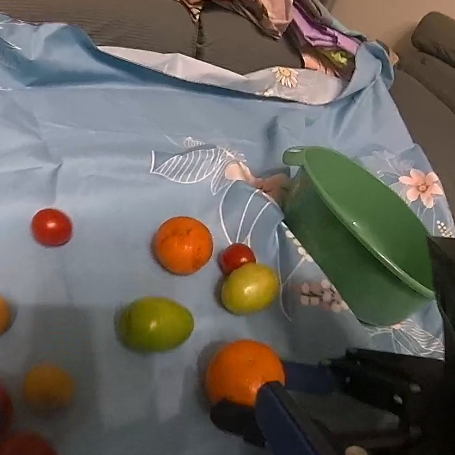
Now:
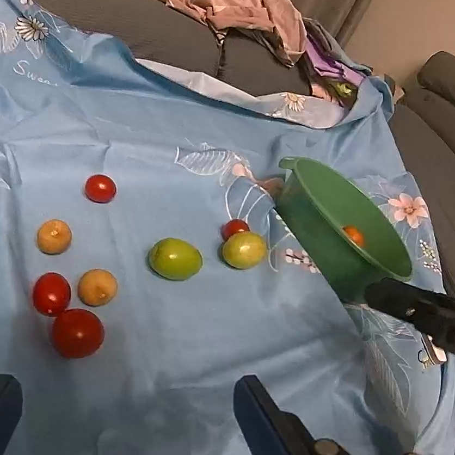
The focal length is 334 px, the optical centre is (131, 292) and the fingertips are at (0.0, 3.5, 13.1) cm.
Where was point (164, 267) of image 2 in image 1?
[140, 340]
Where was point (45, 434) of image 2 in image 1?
out of view
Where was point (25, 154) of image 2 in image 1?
out of view
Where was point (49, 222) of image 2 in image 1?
out of view
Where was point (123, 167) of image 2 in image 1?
[83, 189]
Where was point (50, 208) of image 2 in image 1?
out of view
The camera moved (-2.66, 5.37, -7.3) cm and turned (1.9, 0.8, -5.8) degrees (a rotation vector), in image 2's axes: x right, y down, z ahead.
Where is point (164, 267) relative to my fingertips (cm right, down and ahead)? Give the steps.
In image 1: (140, 340)
Lens distortion: small
Corrected for the turn = (140, 340) rotated by (-1.9, -0.8, 5.8) degrees = (130, 352)
Disparity in y = 352 − 267 = 85 px
Pixels from centre = 352 − 292 = 60 px
Depth = (focal length × move down − pixels from centre × move ahead) / disparity = (334 × 5.37 − 60 × (-7.3)) / 85 = (1793.58 − (-438)) / 85 = 2231.58 / 85 = 26.3 cm
Right of the camera = (x − centre x) × depth / focal length = (164 − 131) × 26.3 / 334 = 2.6 cm
Down from the camera = (y − centre y) × depth / focal length = (267 − 292) × 26.3 / 334 = -2.0 cm
Offset = (right, down, depth) − fingertips = (2.6, -2.0, 26.3) − (0.0, 3.5, 13.1) = (2.6, -5.5, 13.2) cm
Between the fingers? no
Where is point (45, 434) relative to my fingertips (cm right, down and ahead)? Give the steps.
In image 1: out of view, so can't triangulate
Depth by eye ≈ 16.8 cm
Right of the camera ≈ -4.8 cm
Down from the camera ≈ 7.8 cm
Offset = (right, down, depth) − fingertips = (-4.8, 7.8, 16.8) − (0.0, 3.5, 13.1) = (-4.8, 4.3, 3.7) cm
Between the fingers? no
